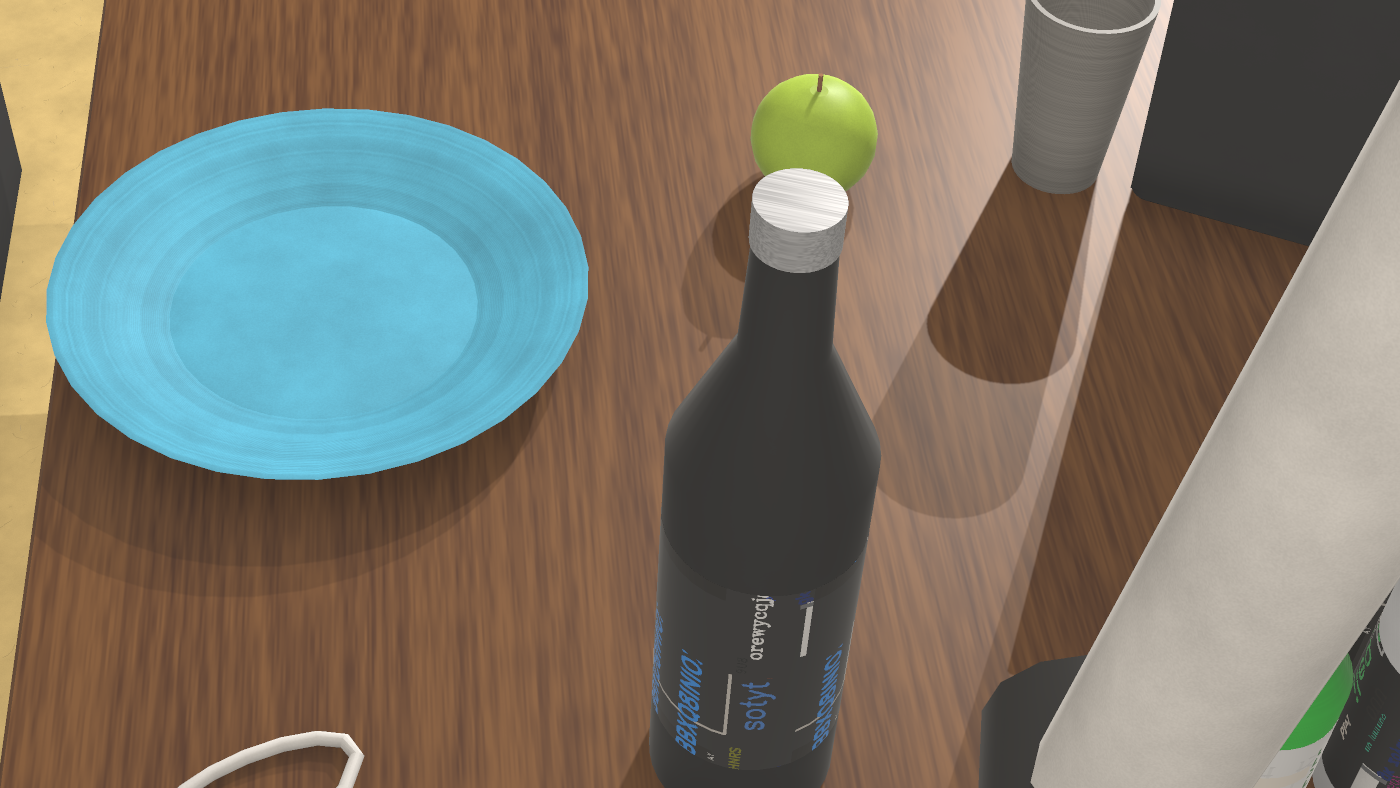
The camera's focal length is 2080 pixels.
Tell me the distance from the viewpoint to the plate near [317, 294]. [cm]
103.0
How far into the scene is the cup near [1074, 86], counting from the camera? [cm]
105.4
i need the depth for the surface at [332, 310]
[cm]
102.3
